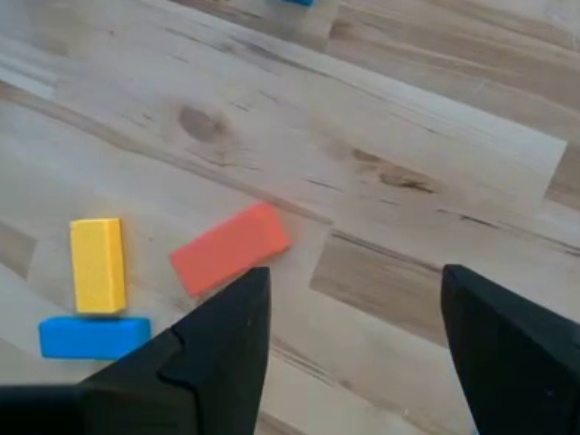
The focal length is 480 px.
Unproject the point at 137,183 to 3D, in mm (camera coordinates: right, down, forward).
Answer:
(-98, -22, 316)

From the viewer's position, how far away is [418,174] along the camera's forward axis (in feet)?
0.88

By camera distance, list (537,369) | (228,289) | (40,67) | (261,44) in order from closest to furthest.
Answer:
(537,369) → (228,289) → (261,44) → (40,67)

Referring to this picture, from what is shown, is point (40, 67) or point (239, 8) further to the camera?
point (40, 67)

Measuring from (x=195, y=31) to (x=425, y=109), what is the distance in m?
0.15

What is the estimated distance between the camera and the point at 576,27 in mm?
240

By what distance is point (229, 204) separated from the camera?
30.0 centimetres

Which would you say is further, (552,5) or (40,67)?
(40,67)

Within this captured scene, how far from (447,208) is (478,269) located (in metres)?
0.04

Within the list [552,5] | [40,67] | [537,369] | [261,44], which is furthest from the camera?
[40,67]

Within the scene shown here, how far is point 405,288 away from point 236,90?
6.09 inches

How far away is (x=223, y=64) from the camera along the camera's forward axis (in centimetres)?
29.2

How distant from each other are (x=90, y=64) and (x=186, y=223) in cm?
12.2

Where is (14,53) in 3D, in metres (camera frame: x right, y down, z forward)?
(-0.188, -0.112, 0.333)

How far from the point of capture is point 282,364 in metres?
0.30

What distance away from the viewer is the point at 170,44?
299mm

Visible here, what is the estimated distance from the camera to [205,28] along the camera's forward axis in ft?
0.96

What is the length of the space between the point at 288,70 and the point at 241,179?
0.234 feet

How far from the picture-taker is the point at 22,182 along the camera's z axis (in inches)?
13.47

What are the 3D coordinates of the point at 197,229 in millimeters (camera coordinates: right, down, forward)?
(-58, 7, 308)

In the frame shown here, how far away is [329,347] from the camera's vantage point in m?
0.29

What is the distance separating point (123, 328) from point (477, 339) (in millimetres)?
271

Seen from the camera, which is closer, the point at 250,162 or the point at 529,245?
the point at 529,245
